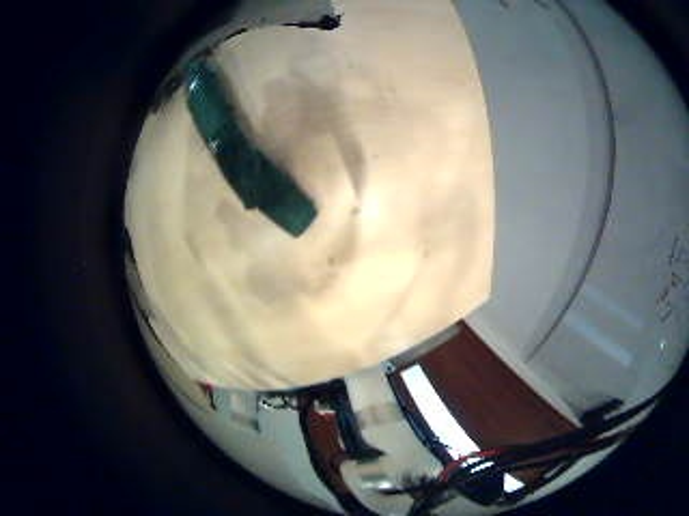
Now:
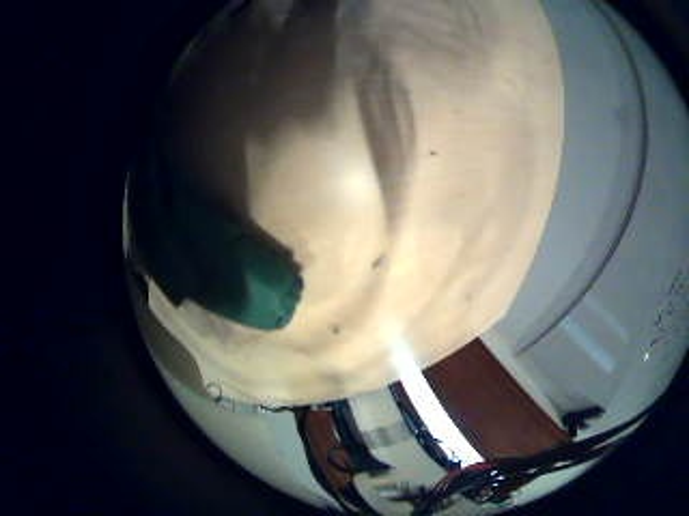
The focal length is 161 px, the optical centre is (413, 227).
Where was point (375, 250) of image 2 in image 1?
[351, 206]
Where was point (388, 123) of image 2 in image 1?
[352, 153]
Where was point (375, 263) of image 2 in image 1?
[353, 210]
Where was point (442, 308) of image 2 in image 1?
[401, 259]
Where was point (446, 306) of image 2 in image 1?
[405, 258]
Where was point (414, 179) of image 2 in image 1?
[365, 173]
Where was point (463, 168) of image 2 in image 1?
[390, 167]
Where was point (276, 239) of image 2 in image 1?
[310, 198]
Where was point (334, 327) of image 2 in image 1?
[330, 257]
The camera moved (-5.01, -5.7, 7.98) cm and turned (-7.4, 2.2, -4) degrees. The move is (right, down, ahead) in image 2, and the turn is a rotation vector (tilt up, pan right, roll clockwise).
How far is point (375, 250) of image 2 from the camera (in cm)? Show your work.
Match in image 1: (351, 206)
Lens distortion: small
Without the rotation = (351, 206) rotated by (7.4, -2.2, 4) degrees = (344, 179)
Shift in y = 179 - 250 = -71 px
Pixels from centre = 179 - 227 = -48 px
Depth = (focal length * move down - pixels from centre * move ahead) / shift = (161 * (-5.7) - (-48) * 7.98) / (-71) = (-917.7 - (-383.04)) / (-71) = -534.66 / (-71) = 7.5 cm
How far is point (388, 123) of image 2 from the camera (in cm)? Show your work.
Match in image 1: (352, 153)
Lens distortion: too large to triangulate
Depth by eye: about 5.0 cm
